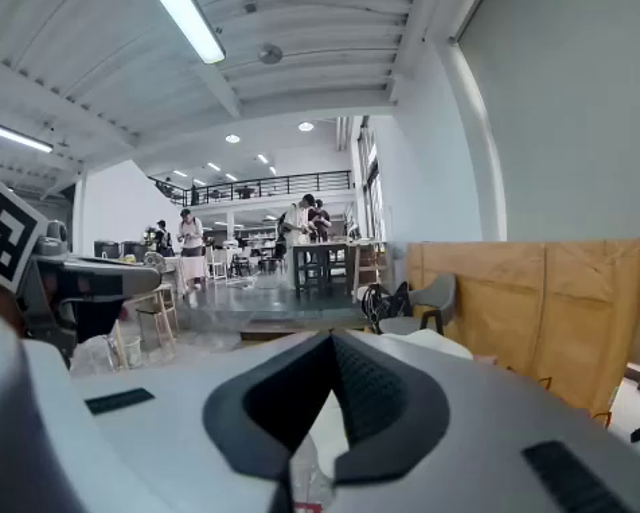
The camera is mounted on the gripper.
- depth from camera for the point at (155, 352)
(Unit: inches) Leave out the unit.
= 72.6
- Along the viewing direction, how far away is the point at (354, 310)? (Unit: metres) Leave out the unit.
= 2.330
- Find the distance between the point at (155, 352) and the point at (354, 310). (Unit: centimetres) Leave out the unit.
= 230.4
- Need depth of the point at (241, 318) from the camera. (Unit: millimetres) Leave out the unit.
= 2422
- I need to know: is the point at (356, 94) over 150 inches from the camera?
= No
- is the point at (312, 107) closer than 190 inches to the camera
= Yes
